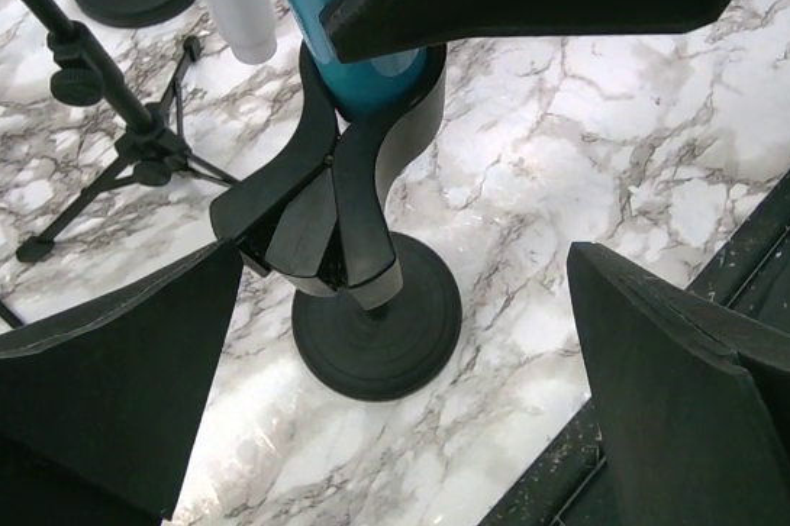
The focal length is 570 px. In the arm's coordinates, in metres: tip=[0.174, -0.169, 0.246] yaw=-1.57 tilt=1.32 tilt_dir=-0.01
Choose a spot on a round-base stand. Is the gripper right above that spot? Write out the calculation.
Round-base stand: at (380, 354)
Going straight down, the gripper lands at: (407, 258)
Offset right in the picture ≈ -0.018 m
Offset up in the picture ≈ 0.011 m, after correcting for the viewing angle (in raw pixels, the point is below the landing spot)
Picture right, in the arm's axes = (cos(yaw), sin(yaw)) = (cos(-1.57), sin(-1.57)) = (0.001, -1.000)
Picture up, in the arm's axes = (-sin(yaw), cos(yaw)) = (1.000, 0.001)
Move = offset right × picture right + offset up × picture up = -0.018 × (0.001, -1.000) + 0.011 × (1.000, 0.001) = (0.011, 0.018) m
New position = tip + move = (0.174, -0.169) + (0.011, 0.018) = (0.185, -0.151) m
Length of the move = √(0.011² + 0.018²) = 0.021 m
Lined up (within 0.02 m)? 0.021 ≥ 0.02, so no
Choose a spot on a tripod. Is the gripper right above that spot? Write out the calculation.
Tripod: at (152, 149)
Going straight down, the gripper lands at: (407, 258)
Offset right in the picture ≈ -0.159 m
Offset up in the picture ≈ 0.124 m
Picture right, in the arm's axes = (cos(yaw), sin(yaw)) = (cos(-1.57), sin(-1.57)) = (0.001, -1.000)
Picture up, in the arm's axes = (-sin(yaw), cos(yaw)) = (1.000, 0.001)
Move = offset right × picture right + offset up × picture up = -0.159 × (0.001, -1.000) + 0.124 × (1.000, 0.001) = (0.124, 0.159) m
New position = tip + move = (0.174, -0.169) + (0.124, 0.159) = (0.298, -0.010) m
Length of the move = √(0.124² + 0.159²) = 0.202 m
Lined up (within 0.02 m)? 0.202 ≥ 0.02, so no
